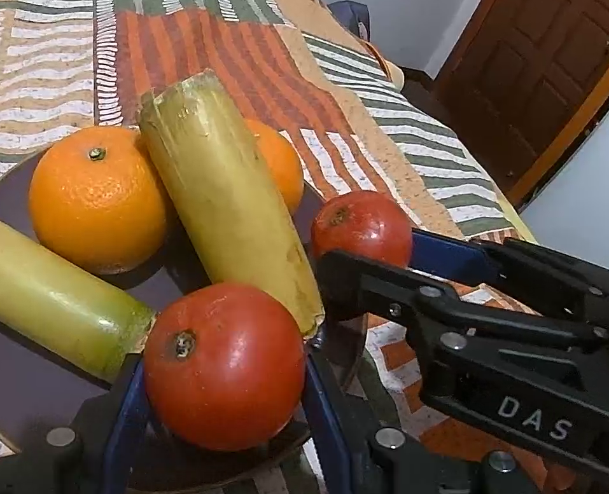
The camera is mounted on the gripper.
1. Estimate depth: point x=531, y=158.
Point x=531, y=158 is at a depth of 1.677 m.
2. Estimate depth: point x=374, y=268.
Point x=374, y=268 is at a depth of 0.134 m.
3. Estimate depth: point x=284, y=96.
Point x=284, y=96 is at a depth of 0.294 m.
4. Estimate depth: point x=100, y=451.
Point x=100, y=451 is at a depth of 0.064 m.
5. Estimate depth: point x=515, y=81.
Point x=515, y=81 is at a depth of 1.638 m.
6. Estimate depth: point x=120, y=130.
Point x=120, y=130 is at a depth of 0.146 m.
